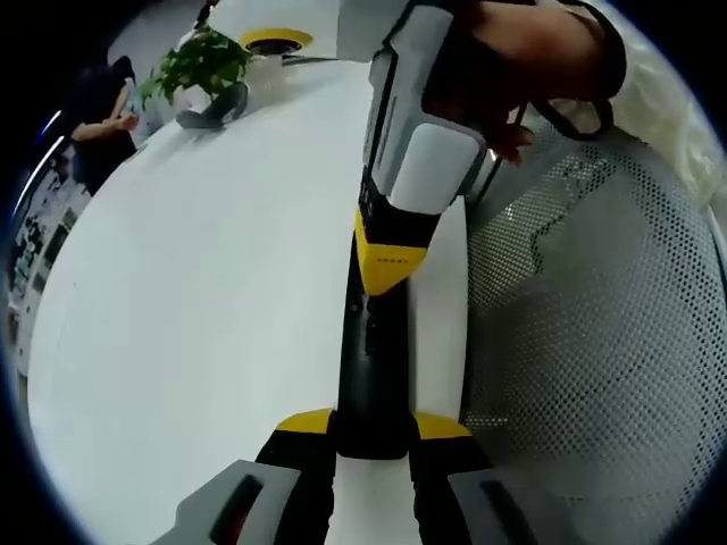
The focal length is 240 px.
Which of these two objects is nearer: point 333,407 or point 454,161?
point 454,161

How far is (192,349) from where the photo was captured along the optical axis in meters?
0.136

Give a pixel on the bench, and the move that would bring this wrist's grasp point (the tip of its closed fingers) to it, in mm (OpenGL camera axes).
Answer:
(205, 285), offset (-138, 55, -37)

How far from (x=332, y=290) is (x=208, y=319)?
0.326 ft

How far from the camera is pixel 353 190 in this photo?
212 mm

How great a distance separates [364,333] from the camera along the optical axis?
138 millimetres

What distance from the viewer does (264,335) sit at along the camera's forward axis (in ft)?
0.478

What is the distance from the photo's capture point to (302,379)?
13.4cm

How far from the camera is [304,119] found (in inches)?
12.29

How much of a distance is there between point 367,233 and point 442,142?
0.047 m

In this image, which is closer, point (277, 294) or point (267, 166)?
point (277, 294)

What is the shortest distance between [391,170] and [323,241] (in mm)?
126

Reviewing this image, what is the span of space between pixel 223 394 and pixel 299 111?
1.489ft

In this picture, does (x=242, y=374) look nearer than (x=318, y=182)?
Yes

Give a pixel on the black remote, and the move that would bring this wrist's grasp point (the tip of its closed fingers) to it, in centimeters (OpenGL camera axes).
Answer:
(370, 363), offset (0.0, 1.0, -0.5)

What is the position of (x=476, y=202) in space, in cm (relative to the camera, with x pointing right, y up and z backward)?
(9.6, 8.4, -20.3)

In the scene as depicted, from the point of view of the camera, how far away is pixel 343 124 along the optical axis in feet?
0.967

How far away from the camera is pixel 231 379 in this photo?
5.10 inches

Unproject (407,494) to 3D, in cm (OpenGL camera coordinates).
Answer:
(1.8, -11.8, -10.1)
